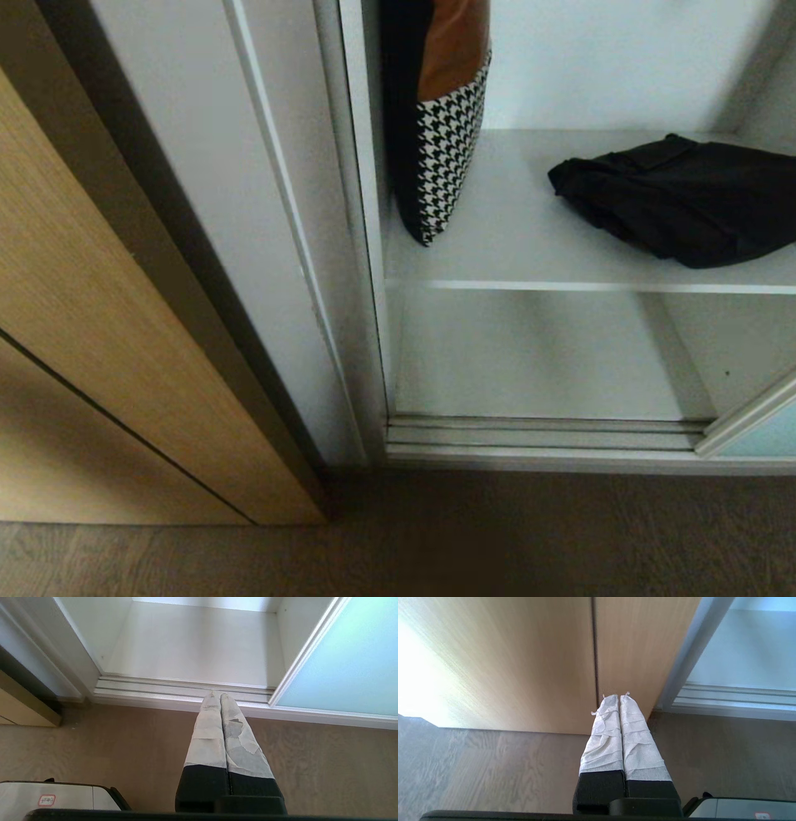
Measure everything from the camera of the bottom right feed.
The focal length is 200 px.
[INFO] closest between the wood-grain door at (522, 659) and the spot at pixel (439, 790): the wood-grain door at (522, 659)
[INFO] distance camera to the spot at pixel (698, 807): 44.6 cm
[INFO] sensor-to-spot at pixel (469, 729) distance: 83.6 cm
